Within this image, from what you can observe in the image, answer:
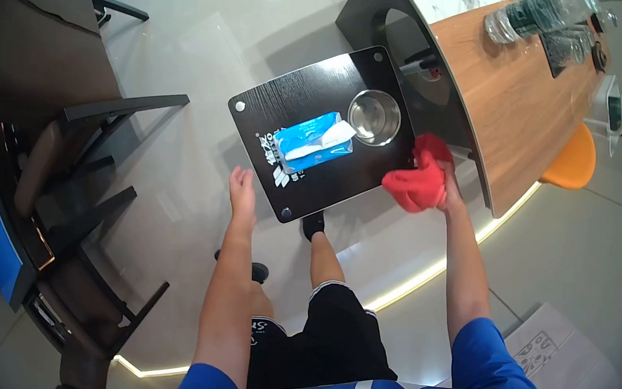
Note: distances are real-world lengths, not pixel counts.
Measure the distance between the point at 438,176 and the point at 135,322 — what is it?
139.2 cm

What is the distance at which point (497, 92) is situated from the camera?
0.318 meters

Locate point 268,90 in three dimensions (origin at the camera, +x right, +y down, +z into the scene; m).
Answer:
(-0.094, -0.229, 0.501)

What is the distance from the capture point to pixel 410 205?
510 mm

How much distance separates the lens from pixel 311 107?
522 mm

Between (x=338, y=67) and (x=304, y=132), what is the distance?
173 millimetres

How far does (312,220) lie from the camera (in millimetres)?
1059

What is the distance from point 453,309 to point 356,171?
380 millimetres

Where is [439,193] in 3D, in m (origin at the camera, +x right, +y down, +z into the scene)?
(0.264, 0.001, 0.454)

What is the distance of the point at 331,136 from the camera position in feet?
1.527

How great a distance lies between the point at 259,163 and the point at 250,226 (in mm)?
162

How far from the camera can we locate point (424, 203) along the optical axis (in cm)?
47.7

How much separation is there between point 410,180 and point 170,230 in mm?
1184

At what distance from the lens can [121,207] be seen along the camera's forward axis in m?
1.070

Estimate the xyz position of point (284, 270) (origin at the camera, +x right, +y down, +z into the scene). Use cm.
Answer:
(-13.8, 39.9, 124.0)

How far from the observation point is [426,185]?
46.9 centimetres

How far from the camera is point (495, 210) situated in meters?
0.396

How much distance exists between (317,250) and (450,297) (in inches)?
23.89
